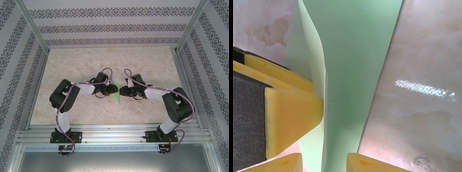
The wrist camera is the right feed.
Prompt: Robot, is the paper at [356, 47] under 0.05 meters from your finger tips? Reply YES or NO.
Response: NO

